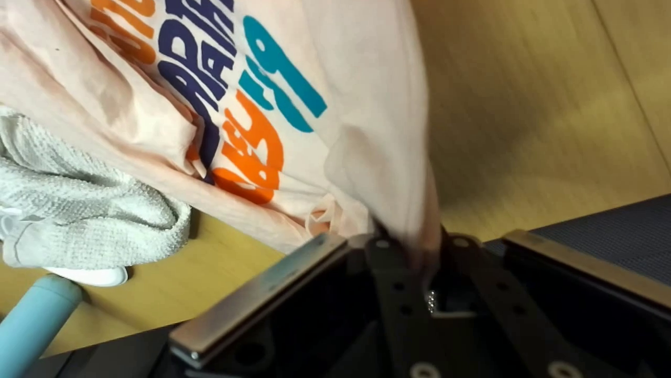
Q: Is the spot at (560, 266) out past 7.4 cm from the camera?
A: Yes.
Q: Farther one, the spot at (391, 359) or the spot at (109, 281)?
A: It's the spot at (109, 281).
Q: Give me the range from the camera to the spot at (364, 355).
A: It's roughly 8.4 cm from the lens.
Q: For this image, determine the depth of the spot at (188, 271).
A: Roughly 47.1 cm from the viewpoint.
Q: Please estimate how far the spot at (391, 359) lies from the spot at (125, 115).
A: Roughly 26.3 cm.
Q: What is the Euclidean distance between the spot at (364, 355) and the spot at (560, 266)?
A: Close to 6.6 cm.
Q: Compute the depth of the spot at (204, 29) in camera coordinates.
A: Estimated at 22.0 cm.
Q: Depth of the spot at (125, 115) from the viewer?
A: 26.6 cm from the camera.
